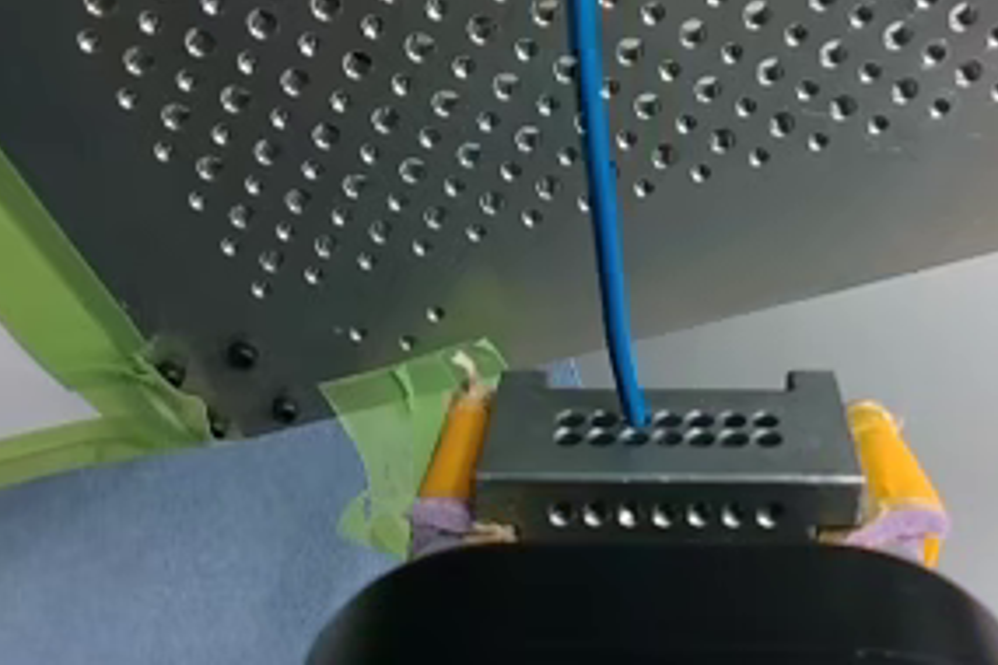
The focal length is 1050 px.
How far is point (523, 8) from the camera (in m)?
0.312
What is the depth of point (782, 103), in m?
0.338
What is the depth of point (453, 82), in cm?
32.6
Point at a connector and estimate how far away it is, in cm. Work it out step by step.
Location: (670, 491)
Opposite edges: (477, 460), (855, 456)
Size in pixels = sqrt((855 - 477)^2 + (460 - 456)^2) = 378 px
Physical size ≈ 4.0 cm
Distance from the camera = focal length * physical size / size in pixels = 1050 * 4.0 / 378 = 11.1 cm
